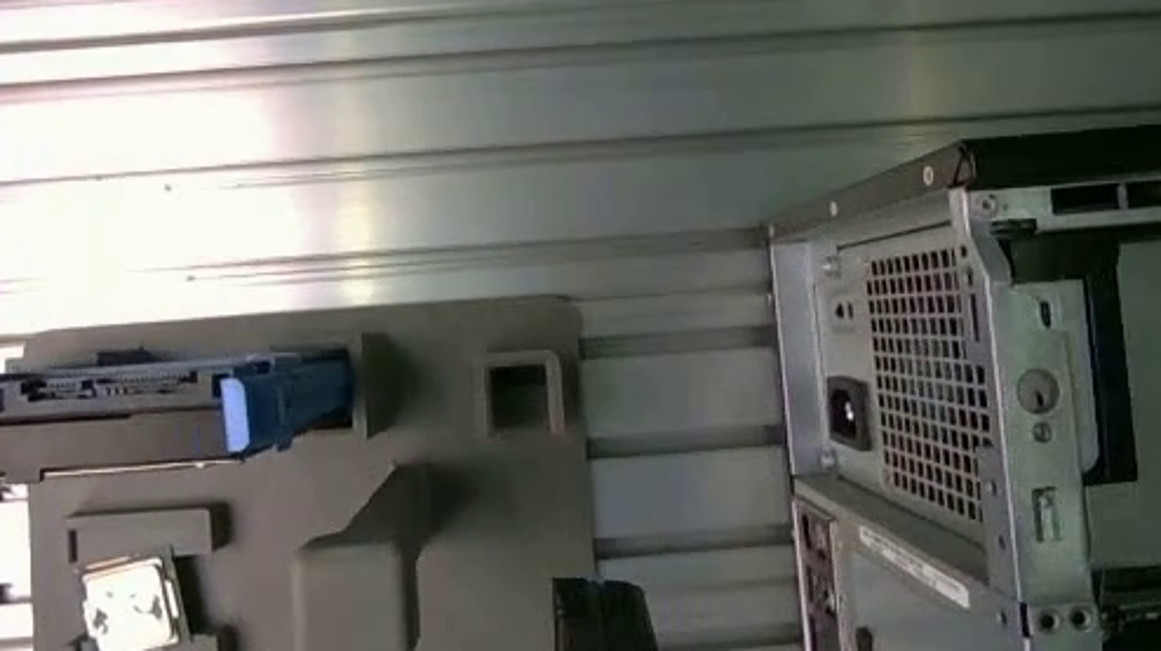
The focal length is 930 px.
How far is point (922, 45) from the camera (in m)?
0.384
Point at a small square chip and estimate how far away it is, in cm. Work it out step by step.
Location: (128, 605)
Edge pixels: (83, 616), (178, 601)
Apparent size = sqrt((178 - 83)^2 + (616 - 601)^2) = 96 px
Physical size ≈ 3.5 cm
Distance = focal length * physical size / apparent size = 930 * 3.5 / 96 = 33.9 cm
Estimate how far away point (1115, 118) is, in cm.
38.4
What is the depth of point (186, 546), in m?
0.348
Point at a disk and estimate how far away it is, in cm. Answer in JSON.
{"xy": [95, 405], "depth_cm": 21.5}
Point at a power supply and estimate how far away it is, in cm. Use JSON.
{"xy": [938, 353], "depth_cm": 26.4}
